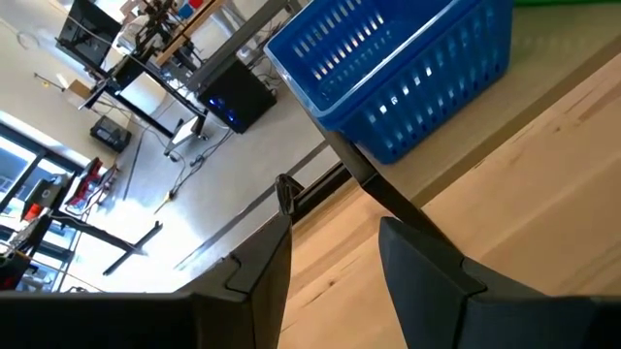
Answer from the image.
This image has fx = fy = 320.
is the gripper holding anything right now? No, it's empty.
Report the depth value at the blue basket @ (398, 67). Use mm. 142
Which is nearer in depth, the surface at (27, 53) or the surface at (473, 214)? surface at (473, 214)
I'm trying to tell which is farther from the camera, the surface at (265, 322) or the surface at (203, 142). surface at (203, 142)
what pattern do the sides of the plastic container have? Its sides have rows of small slotted holes.
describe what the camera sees Two black gripper fingers over a light wood tabletop with a blue plastic basket nearby, and a tilted view of a lab-like room with desks, a black computer tower and cables on the floor.
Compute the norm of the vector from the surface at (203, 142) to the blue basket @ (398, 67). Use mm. 3450
